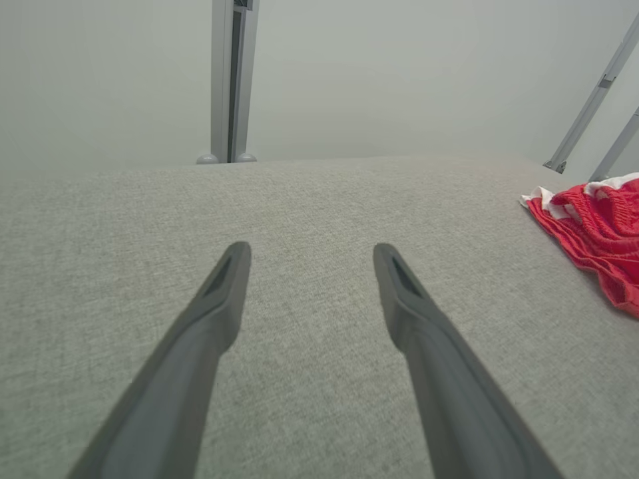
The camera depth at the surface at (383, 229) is 22.7 cm.
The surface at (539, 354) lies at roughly 16.2 cm from the camera.
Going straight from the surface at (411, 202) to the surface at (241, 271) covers 20.9 cm.
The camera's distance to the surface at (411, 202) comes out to 27.1 cm.
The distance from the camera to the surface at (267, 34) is 49.3 cm.
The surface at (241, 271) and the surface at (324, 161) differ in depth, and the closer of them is the surface at (241, 271).
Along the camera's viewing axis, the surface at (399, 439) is 11.9 cm out.
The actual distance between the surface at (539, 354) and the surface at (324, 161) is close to 23.5 cm.
